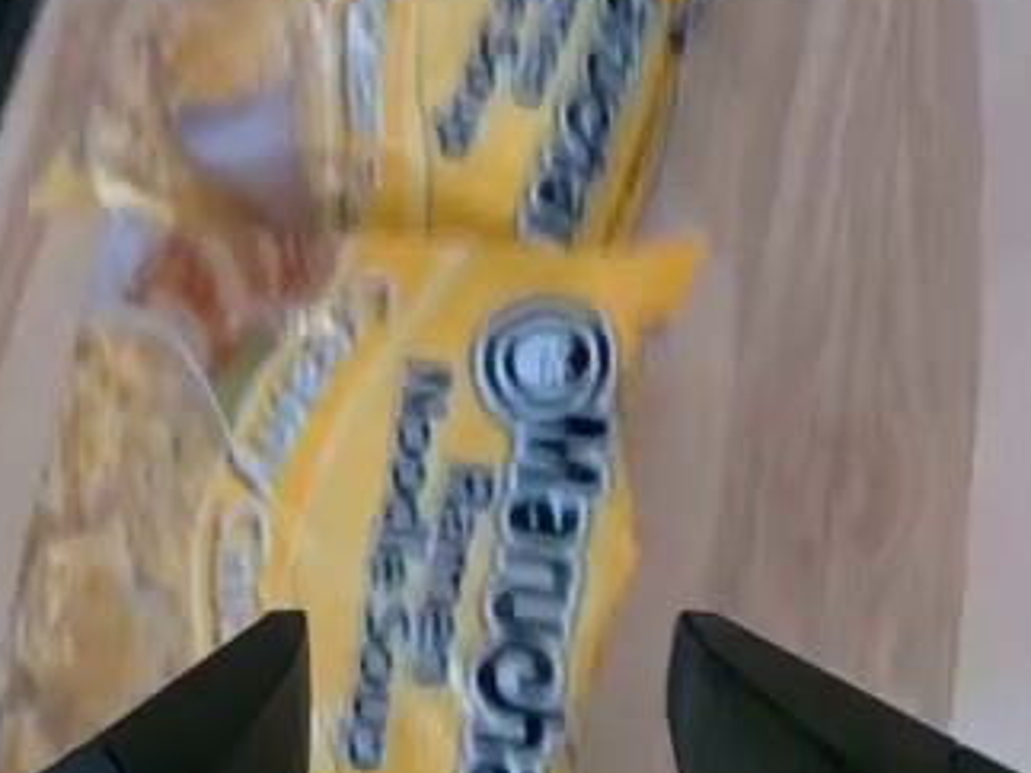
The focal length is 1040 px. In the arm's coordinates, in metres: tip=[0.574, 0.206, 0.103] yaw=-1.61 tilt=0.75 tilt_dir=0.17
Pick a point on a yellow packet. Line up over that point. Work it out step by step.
Yellow packet: pixel (470, 592)
Spot straight below the gripper: (539, 738)
Gap right in the image ≈ -0.011 m
Gap up in the image ≈ 0.024 m
Image right, in the arm's axes = (cos(yaw), sin(yaw)) = (cos(-1.61), sin(-1.61)) = (-0.039, -0.999)
Image up, in the arm's axes = (-sin(yaw), cos(yaw)) = (0.999, -0.039)
Move = gap right * image right + gap up * image up = -0.011 * (-0.039, -0.999) + 0.024 * (0.999, -0.039) = (0.024, 0.010) m
New position = tip + move = (0.574, 0.206) + (0.024, 0.010) = (0.598, 0.216) m
Distance to move = sqrt(0.024^2 + 0.010^2) = 0.026 m
Lined up to begin with (within 0.02 m)? 0.026 >= 0.02, so no
